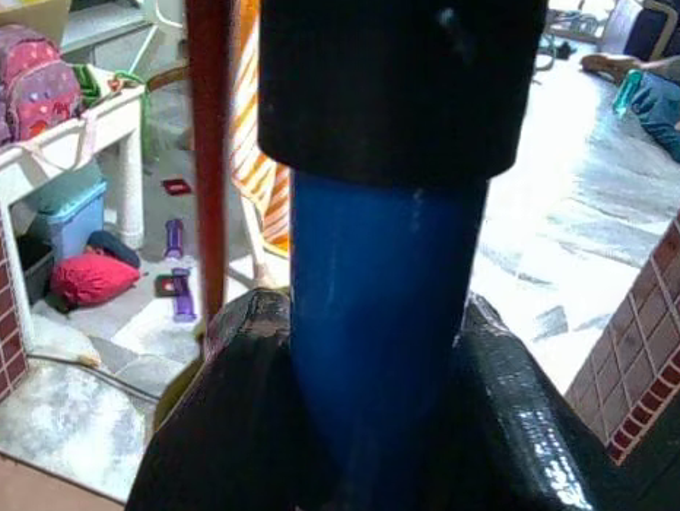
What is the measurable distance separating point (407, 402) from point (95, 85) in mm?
1225

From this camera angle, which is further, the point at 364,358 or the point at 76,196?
the point at 76,196

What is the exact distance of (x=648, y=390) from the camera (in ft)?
1.883

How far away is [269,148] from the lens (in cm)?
6.0

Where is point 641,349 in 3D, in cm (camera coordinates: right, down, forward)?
(30.3, 9.5, 61.1)

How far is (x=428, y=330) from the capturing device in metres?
0.062

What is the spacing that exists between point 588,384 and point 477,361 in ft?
2.356

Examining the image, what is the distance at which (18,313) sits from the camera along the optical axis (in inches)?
38.34

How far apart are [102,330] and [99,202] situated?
13.17 inches

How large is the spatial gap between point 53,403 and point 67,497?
18.9 centimetres

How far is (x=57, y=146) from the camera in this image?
3.373 ft

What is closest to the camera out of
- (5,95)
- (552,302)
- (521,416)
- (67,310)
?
(521,416)

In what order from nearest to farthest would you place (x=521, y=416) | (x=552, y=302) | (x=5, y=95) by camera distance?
1. (x=521, y=416)
2. (x=5, y=95)
3. (x=552, y=302)

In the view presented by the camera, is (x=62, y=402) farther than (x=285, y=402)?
Yes

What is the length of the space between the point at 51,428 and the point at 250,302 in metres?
1.039

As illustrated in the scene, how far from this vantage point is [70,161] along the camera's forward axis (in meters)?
1.074

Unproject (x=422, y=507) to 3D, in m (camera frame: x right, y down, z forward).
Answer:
(0.011, 0.034, 0.079)

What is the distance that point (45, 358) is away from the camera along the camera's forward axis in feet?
3.540

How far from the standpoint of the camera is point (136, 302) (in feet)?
4.113

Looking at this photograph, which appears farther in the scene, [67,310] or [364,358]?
[67,310]

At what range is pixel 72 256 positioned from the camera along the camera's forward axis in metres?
1.280

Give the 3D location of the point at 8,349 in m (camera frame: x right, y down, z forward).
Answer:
(-0.570, 0.161, 0.970)

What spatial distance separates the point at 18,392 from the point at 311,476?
1.114 metres
